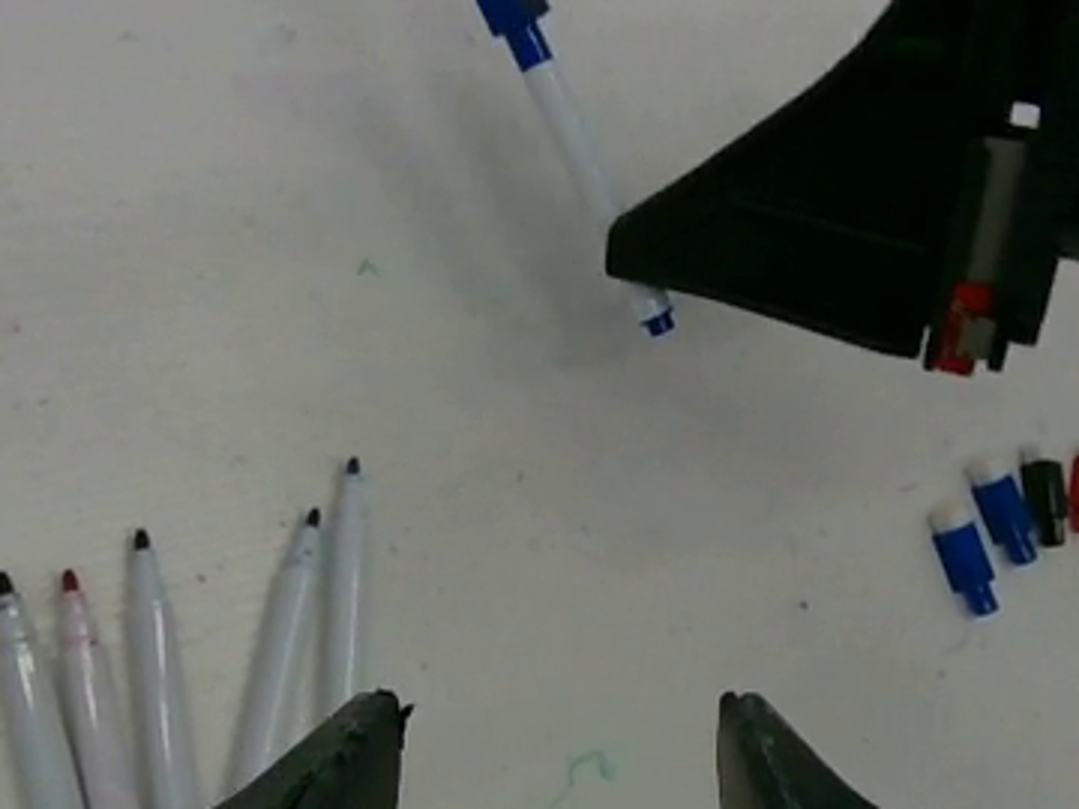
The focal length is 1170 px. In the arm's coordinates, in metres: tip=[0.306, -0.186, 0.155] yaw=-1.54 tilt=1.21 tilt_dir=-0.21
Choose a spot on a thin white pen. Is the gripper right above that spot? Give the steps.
Thin white pen: at (157, 681)
Where the gripper would land: (248, 776)
Gap right in the image ≈ -0.023 m
Gap up in the image ≈ 0.020 m
Image right, in the arm's axes = (cos(yaw), sin(yaw)) = (cos(-1.54), sin(-1.54)) = (0.031, -1.000)
Image up, in the arm's axes = (-sin(yaw), cos(yaw)) = (1.000, 0.031)
Move = gap right · image right + gap up · image up = -0.023 · (0.031, -1.000) + 0.020 · (1.000, 0.031) = (0.019, 0.024) m
Target = tip + move = (0.306, -0.186) + (0.019, 0.024) = (0.325, -0.162) m
Length of the move = √(0.019² + 0.024²) = 0.031 m
Lined up (within 0.02 m)? 0.031 ≥ 0.02, so no
